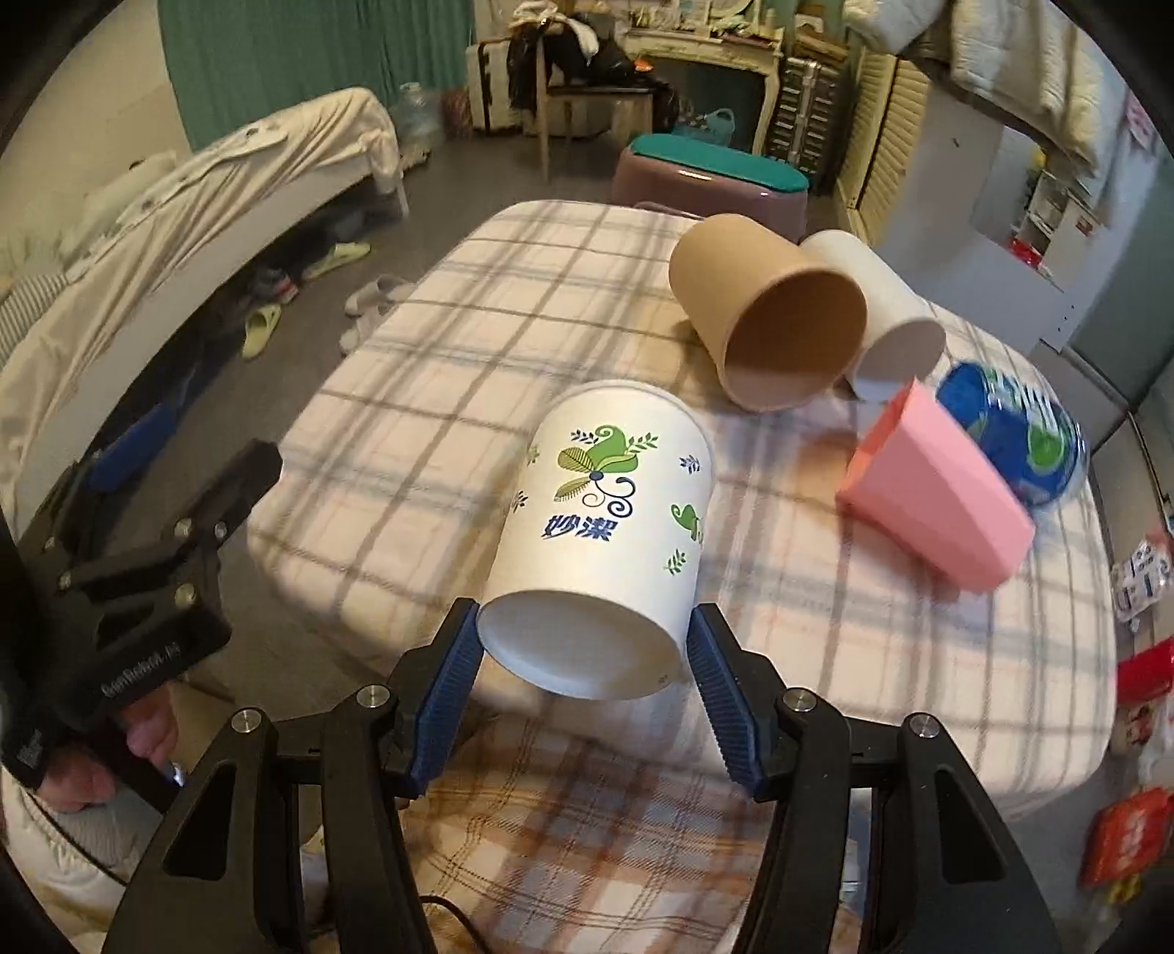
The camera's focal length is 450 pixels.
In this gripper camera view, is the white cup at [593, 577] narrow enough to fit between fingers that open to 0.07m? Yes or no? yes
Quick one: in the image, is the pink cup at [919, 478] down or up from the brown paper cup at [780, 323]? down
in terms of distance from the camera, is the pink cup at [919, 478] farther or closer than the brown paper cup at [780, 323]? closer
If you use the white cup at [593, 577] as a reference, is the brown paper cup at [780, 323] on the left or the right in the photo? right
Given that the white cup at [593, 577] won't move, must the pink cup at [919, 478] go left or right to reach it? left
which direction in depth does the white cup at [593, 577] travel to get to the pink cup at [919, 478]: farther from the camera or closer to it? farther
